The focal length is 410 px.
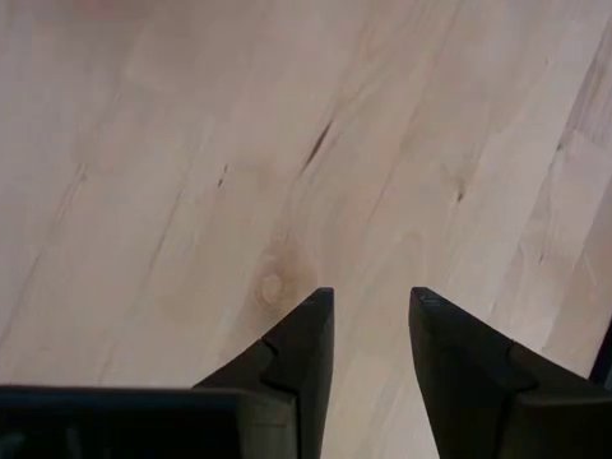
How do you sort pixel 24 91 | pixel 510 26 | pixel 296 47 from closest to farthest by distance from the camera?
pixel 24 91
pixel 296 47
pixel 510 26

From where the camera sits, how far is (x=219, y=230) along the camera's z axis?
211 millimetres

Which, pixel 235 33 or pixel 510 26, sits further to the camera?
pixel 510 26

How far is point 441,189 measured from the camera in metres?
0.243

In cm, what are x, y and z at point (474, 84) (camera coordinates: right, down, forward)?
(10.2, -8.7, 24.5)

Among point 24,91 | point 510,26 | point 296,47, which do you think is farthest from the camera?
point 510,26

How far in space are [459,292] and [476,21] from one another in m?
0.164

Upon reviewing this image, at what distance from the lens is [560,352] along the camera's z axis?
274mm

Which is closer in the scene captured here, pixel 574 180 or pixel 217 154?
pixel 217 154

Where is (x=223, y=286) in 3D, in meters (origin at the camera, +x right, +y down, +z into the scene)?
(-0.042, 0.029, 0.213)

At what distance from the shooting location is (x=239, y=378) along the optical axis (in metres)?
0.061

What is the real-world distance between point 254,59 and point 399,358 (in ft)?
0.606

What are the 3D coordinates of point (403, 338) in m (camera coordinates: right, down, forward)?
(0.058, 0.064, 0.241)

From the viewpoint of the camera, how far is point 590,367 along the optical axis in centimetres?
28.2

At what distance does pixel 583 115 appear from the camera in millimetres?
268

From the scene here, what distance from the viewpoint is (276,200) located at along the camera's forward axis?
21.8 cm

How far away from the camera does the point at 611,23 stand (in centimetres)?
27.1

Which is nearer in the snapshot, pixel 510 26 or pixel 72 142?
pixel 72 142

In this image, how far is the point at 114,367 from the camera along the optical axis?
0.659ft

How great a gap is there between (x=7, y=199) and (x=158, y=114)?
77mm

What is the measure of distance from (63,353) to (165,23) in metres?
0.164

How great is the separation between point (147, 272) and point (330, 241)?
0.095m

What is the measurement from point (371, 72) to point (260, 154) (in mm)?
78
